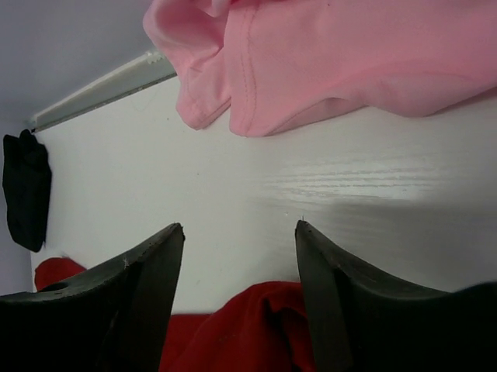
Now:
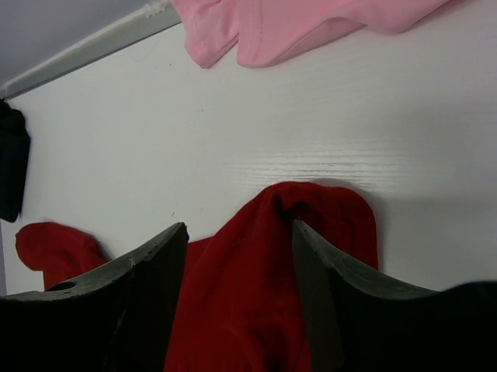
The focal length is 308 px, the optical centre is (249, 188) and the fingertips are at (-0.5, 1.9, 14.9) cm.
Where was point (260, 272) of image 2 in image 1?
out of view
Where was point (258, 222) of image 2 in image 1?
[247, 322]
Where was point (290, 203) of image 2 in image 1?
[278, 308]
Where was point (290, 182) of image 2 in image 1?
[279, 280]
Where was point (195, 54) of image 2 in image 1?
[186, 117]
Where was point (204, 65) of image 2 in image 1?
[197, 127]
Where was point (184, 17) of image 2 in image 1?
[179, 72]
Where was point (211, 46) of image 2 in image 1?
[203, 108]
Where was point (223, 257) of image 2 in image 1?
[211, 349]
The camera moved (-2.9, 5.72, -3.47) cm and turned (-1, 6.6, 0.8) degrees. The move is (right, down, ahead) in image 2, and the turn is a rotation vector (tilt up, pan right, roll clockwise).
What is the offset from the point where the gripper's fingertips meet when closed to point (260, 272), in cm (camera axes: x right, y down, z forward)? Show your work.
Match in image 1: out of view, so can't triangulate
Depth by eye: about 22.3 cm
Right of the camera = (x - centre x) * depth / focal length = (260 - 249) * 22.3 / 308 = 0.8 cm
Down from the camera = (y - centre y) * depth / focal length = (272 - 188) * 22.3 / 308 = 6.1 cm
Offset = (right, down, depth) - fingertips = (0.8, 6.1, 22.3) - (-0.5, 1.9, 14.9) = (1.3, 4.2, 7.4) cm
Is that point where the fingertips would close? no
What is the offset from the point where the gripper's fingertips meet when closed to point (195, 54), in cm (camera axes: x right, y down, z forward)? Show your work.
Match in image 1: (186, 117)
Lens distortion: small
Corrected for the turn = (186, 117) rotated by (1, -6.6, -0.8) degrees = (147, 110)
Shift in y = 110 - 54 = 56 px
Pixels from centre = 110 - 188 = -78 px
Depth = (focal length * move down - pixels from centre * move ahead) / shift = (308 * 5.72 - (-78) * (-3.47)) / 56 = (1761.76 - 270.66) / 56 = 1491.1 / 56 = 26.6 cm
Right of the camera: about -4.8 cm
Down from the camera: about -11.7 cm
Offset = (right, down, depth) - fingertips = (-4.8, -11.7, 26.6) - (-0.5, 1.9, 14.9) = (-4.3, -13.6, 11.7) cm
Is that point where the fingertips would close? no
